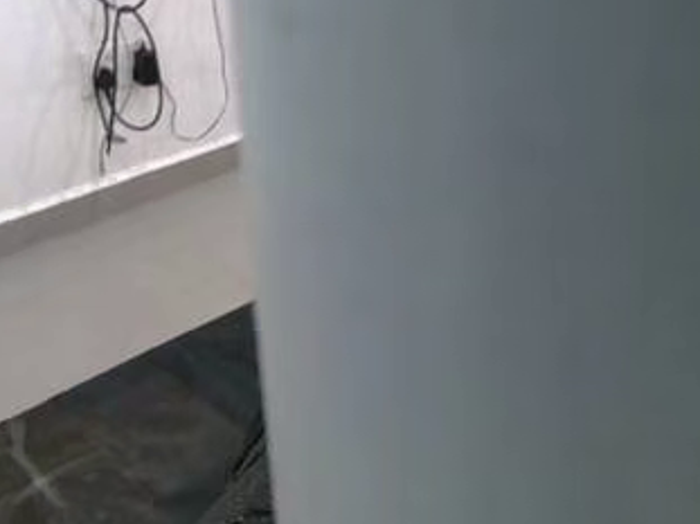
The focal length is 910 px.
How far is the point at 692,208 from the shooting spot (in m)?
0.04

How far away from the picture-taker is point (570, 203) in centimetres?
4.1

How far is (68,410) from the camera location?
387 mm

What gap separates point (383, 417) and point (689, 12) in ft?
0.09

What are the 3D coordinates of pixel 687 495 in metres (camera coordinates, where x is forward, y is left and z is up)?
(0.045, -0.017, -0.012)

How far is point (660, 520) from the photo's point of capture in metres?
0.04

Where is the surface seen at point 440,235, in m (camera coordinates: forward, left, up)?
(0.044, -0.004, 0.001)

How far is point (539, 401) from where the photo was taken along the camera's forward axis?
0.148 ft

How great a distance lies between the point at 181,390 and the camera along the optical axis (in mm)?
404

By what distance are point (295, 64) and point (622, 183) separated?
18 mm

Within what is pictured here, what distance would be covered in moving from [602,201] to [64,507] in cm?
33.9

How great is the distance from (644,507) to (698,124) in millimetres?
20

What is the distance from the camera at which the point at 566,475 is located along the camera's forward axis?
0.05 metres

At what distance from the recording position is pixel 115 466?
36.4 cm

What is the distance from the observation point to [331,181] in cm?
4.7

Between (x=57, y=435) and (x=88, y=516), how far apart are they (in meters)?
0.04

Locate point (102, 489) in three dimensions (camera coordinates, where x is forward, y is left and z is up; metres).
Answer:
(0.354, 0.093, -0.087)
